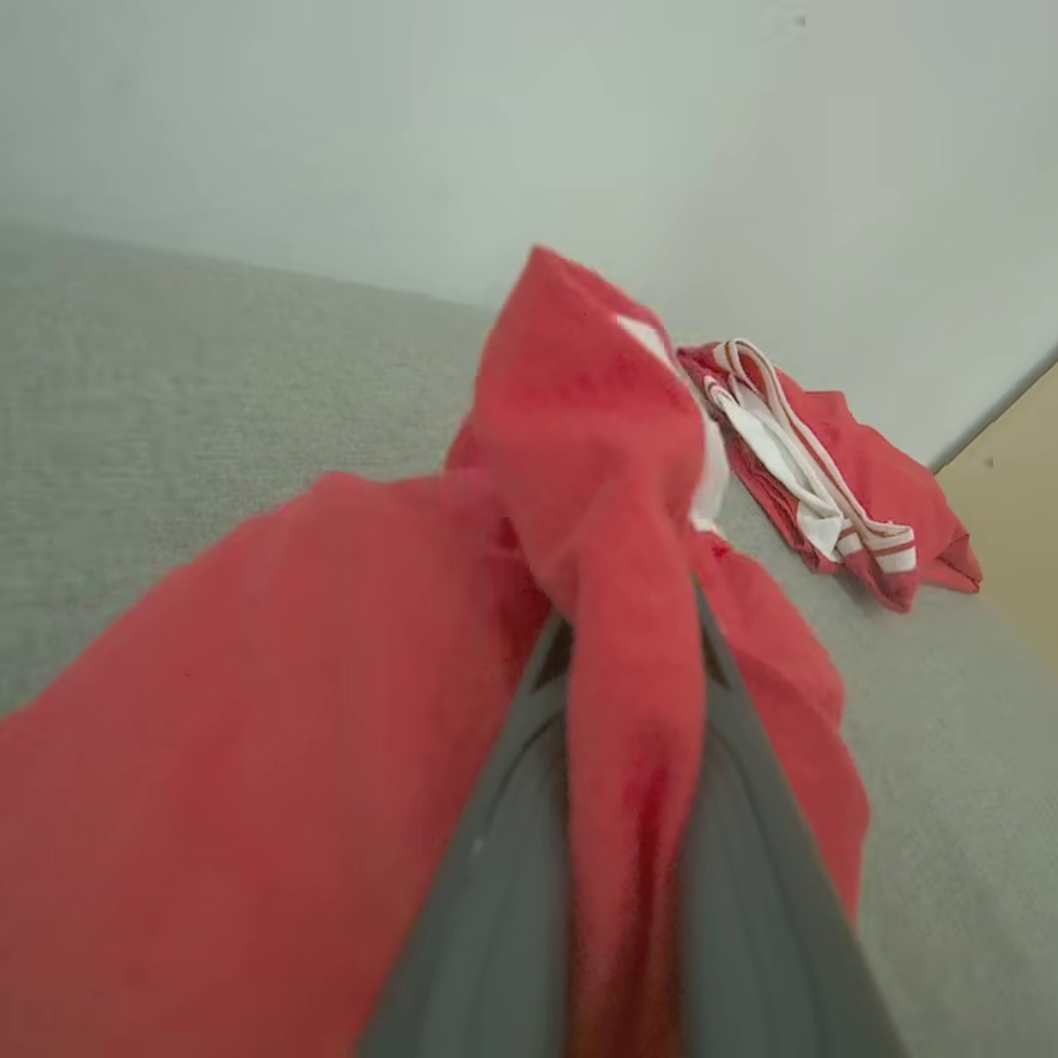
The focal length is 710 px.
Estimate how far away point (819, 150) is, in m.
0.58
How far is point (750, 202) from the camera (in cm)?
58.7
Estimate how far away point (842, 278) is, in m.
0.72
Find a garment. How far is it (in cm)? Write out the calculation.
Pixel: (855, 504)
Endpoints: (733, 339), (917, 585)
Size in the image = sqrt((917 - 733)^2 + (585 - 339)^2) = 307 px
Actual size ≈ 16.6 cm
Distance from the camera = focal length * actual size / size in the image = 710 * 16.6 / 307 = 38.4 cm
